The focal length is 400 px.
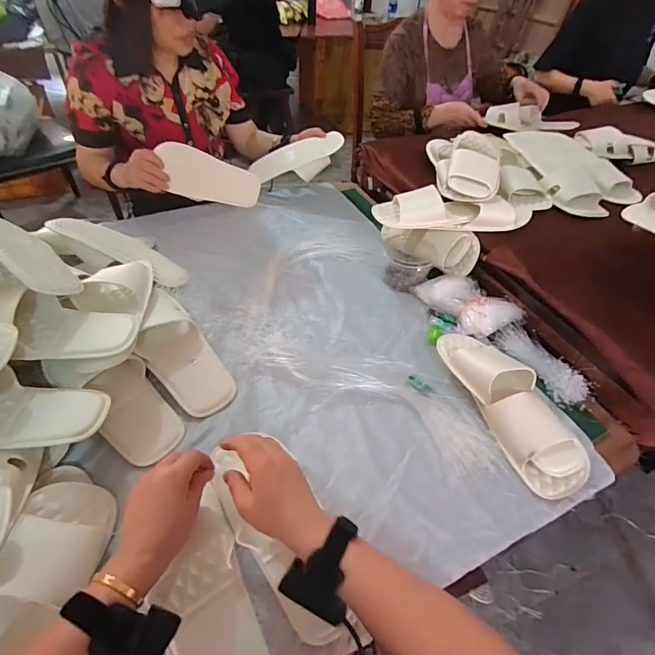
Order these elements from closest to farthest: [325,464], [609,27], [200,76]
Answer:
[325,464] → [200,76] → [609,27]

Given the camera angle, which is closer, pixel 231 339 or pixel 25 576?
pixel 25 576

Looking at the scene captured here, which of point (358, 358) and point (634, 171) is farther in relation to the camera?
point (634, 171)

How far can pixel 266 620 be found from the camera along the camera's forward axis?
446 millimetres

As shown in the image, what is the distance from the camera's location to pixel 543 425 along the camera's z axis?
22.87 inches

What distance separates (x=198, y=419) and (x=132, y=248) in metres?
0.42

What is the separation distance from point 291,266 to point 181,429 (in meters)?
0.42

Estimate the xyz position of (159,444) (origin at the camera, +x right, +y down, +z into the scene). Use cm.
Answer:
(-23.9, 16.5, 56.2)

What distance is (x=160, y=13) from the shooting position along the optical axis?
81.9 centimetres

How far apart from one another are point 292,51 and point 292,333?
240.0 centimetres

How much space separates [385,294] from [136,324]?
0.47 metres

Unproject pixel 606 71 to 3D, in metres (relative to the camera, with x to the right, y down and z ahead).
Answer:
(1.187, -1.092, 1.692)

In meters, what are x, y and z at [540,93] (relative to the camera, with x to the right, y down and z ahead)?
(0.675, -0.742, 1.260)

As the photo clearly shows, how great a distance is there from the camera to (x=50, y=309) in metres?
0.59

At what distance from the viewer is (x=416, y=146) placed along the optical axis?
1.07 meters

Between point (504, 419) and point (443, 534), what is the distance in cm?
18.8

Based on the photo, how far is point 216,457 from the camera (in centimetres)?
56.4

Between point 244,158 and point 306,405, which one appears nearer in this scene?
point 306,405

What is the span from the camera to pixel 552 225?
0.83 m

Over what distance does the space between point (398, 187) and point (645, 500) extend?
1.22 metres

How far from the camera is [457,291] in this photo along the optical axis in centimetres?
77.5

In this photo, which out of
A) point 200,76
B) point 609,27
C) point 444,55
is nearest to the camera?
point 200,76

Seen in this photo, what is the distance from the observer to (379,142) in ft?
3.58
